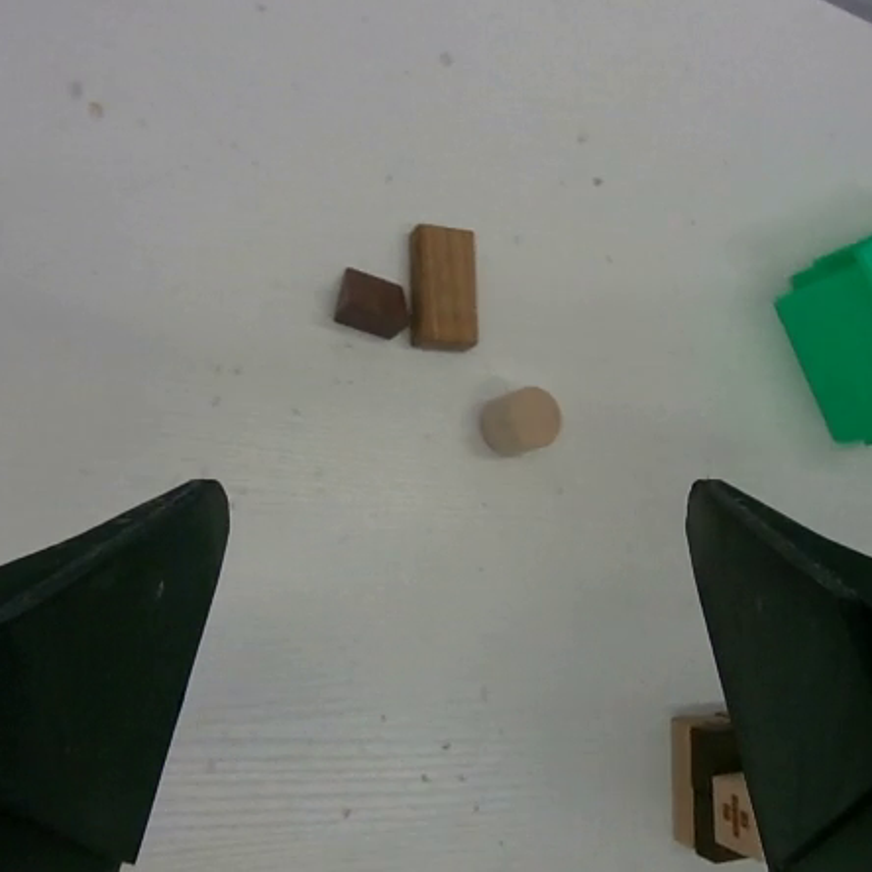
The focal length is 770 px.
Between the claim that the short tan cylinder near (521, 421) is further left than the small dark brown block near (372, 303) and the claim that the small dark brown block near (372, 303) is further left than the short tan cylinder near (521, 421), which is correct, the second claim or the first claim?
the second claim
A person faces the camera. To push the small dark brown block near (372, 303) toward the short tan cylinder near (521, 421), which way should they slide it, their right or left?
left
